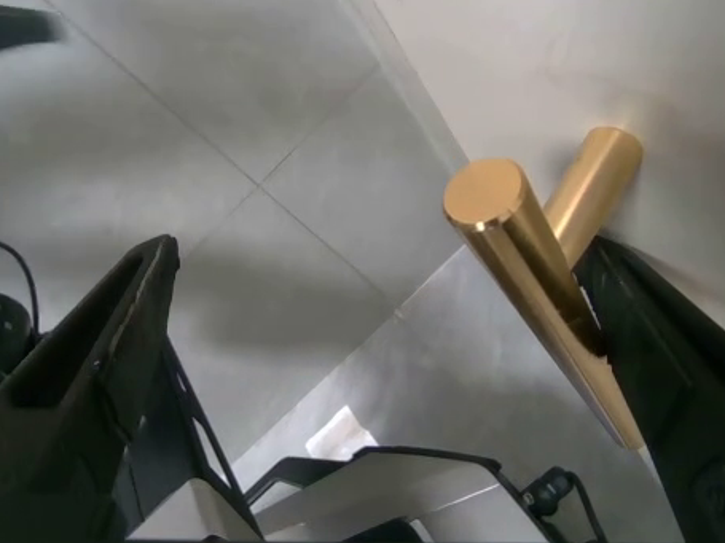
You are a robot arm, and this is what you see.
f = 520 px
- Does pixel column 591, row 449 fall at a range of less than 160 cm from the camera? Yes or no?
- yes
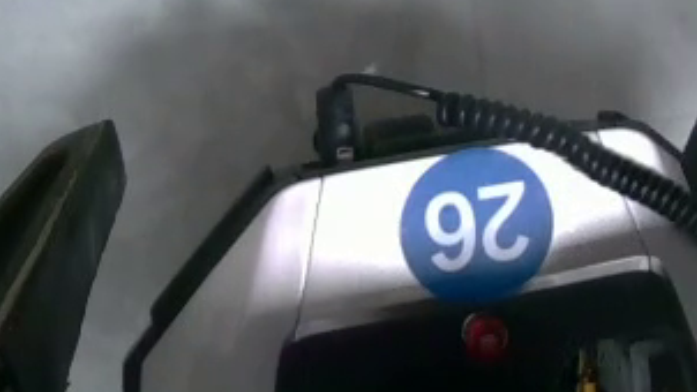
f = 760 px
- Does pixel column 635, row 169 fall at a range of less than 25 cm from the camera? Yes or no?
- no
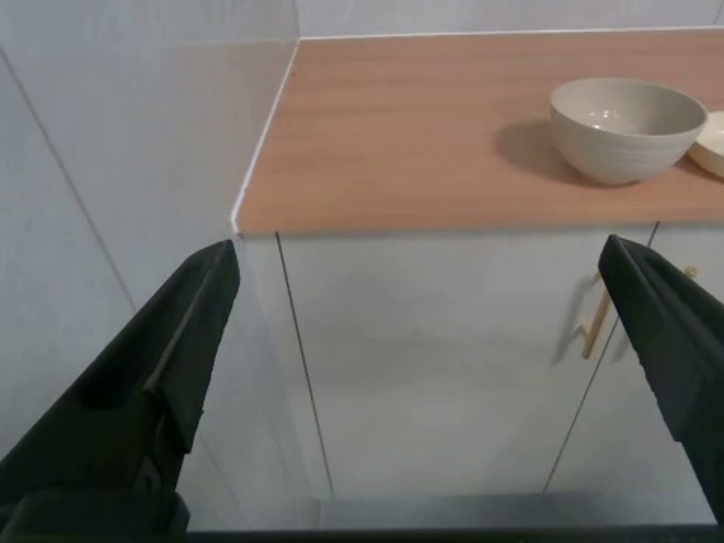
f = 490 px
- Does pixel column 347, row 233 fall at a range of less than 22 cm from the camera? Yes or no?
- no
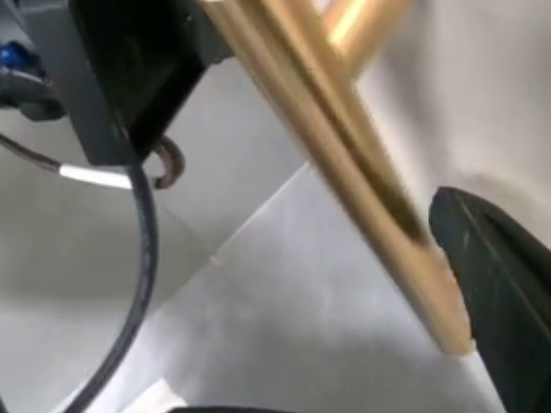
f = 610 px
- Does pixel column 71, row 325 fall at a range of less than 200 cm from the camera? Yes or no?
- yes
